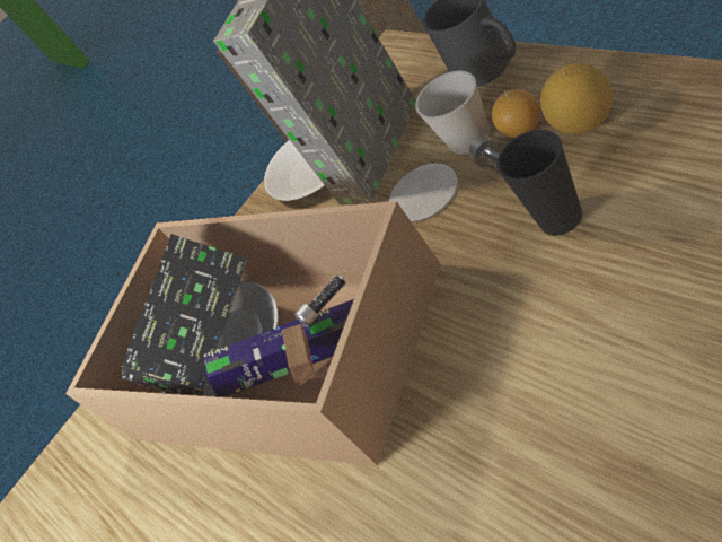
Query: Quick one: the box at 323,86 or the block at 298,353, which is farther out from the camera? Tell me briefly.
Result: The more distant is the box.
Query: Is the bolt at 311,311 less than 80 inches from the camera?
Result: yes
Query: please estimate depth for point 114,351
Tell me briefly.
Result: Point 114,351 sits about 42.7 inches away.
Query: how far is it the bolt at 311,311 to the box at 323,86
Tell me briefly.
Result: About 11.6 inches, straight-line.
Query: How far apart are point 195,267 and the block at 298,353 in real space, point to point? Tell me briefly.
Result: About 8.1 inches, straight-line.
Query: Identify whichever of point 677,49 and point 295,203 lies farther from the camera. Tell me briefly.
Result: I'd go with point 677,49.
